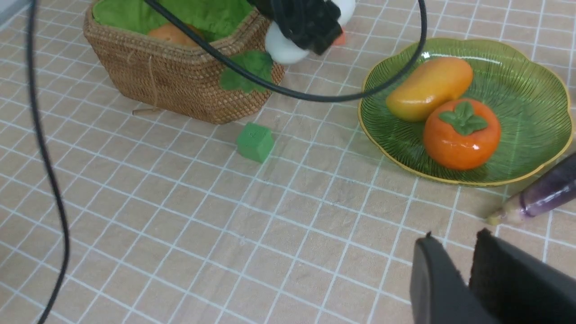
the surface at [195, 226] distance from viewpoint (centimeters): 51
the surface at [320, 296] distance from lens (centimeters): 43
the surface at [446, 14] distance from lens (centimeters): 69
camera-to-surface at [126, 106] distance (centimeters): 66
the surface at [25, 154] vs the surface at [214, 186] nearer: surface at [214, 186]
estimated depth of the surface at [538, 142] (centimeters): 50
